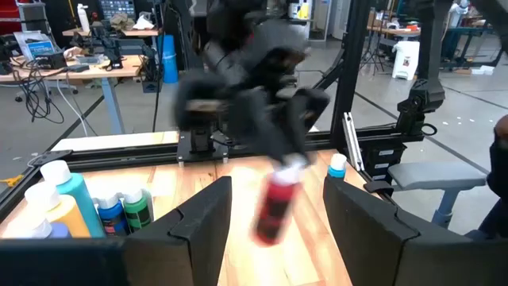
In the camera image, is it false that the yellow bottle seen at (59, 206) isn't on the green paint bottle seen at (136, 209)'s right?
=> No.
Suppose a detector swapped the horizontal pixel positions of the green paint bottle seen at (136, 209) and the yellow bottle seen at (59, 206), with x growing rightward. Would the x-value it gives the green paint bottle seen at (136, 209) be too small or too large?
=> Too small.
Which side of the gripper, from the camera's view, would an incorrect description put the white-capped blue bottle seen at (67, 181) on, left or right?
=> Right.
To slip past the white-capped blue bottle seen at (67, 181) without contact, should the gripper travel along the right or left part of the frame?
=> Right.
